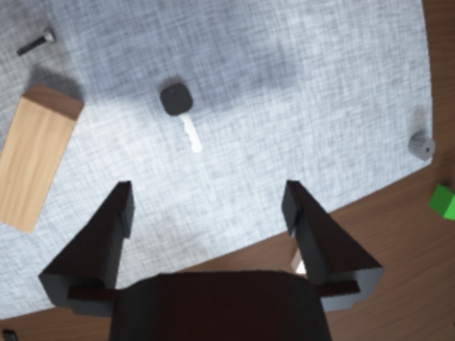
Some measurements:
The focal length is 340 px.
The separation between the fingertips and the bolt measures fifteen centimetres.
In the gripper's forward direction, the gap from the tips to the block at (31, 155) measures four centimetres.
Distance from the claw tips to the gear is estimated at twenty-four centimetres.
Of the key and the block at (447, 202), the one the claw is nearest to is the key.
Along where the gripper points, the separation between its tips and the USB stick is two centimetres.
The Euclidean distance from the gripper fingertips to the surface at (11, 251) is twenty-one centimetres.
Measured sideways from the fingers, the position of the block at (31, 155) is eleven centimetres left.
